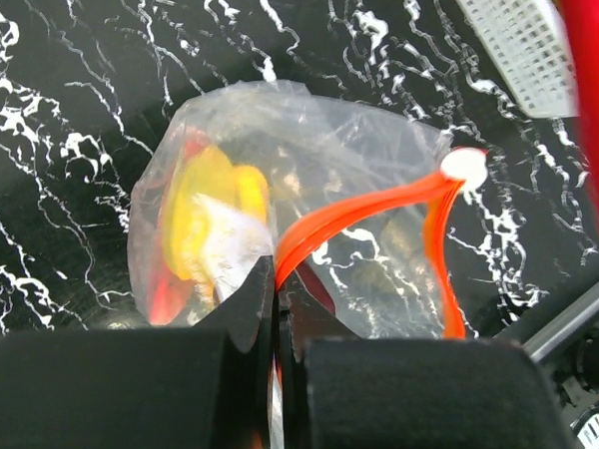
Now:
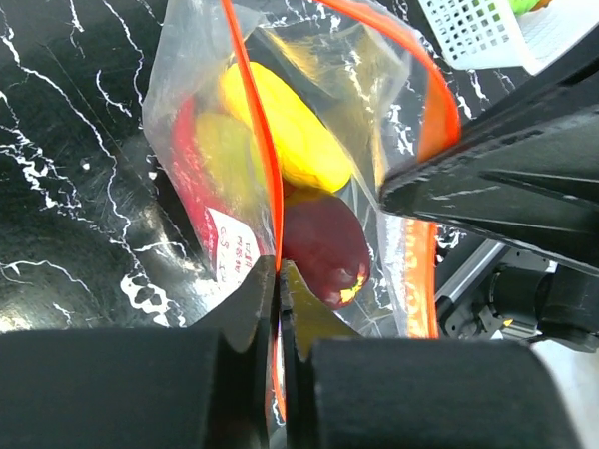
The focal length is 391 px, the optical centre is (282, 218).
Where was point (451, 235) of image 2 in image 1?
[528, 293]
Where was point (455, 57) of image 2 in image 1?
[532, 106]
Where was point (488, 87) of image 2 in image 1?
[575, 134]
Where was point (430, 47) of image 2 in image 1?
[505, 97]
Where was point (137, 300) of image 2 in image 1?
hidden
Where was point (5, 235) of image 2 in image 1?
[102, 271]
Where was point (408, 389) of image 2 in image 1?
on the gripper
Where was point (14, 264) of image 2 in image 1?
[107, 295]
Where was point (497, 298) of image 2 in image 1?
[587, 368]
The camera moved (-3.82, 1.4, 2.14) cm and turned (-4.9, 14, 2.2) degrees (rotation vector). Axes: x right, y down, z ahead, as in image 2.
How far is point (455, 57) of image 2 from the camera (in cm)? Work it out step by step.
Match in image 1: (532, 106)
Lens distortion: small
Corrected for the turn = (532, 106) rotated by (4.9, -14, -2.2) degrees = (414, 77)
Shift in x = 414 - 455 = -41 px
Pixels from centre = 414 - 282 = 132 px
Depth = (focal length · move right - pixels from centre · move ahead) / shift = (391 · (-3.82) - 132 · 2.14) / (-41) = (-1493.62 - 282.48) / (-41) = -1776.1 / (-41) = 43.3 cm
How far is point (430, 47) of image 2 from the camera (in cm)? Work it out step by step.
Match in image 1: (505, 97)
Lens distortion: small
Corrected for the turn = (505, 97) rotated by (4.9, -14, -2.2) degrees = (391, 67)
Shift in x = 391 - 430 = -39 px
Pixels from centre = 391 - 282 = 109 px
Depth = (focal length · move right - pixels from centre · move ahead) / shift = (391 · (-3.82) - 109 · 2.14) / (-39) = (-1493.62 - 233.26) / (-39) = -1726.88 / (-39) = 44.3 cm
